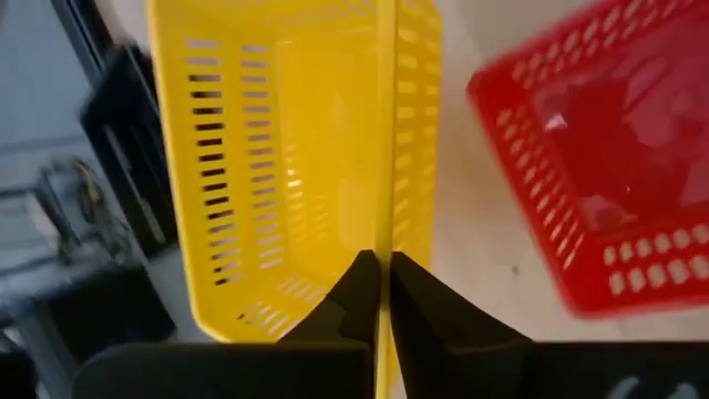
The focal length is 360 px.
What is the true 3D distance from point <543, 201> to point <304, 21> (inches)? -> approx. 5.7 in
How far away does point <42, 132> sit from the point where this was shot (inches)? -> approx. 97.6 in
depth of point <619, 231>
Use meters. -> approx. 0.171 m
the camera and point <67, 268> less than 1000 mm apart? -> no
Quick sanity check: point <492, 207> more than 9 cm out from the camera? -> yes
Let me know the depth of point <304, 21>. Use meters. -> approx. 0.178 m
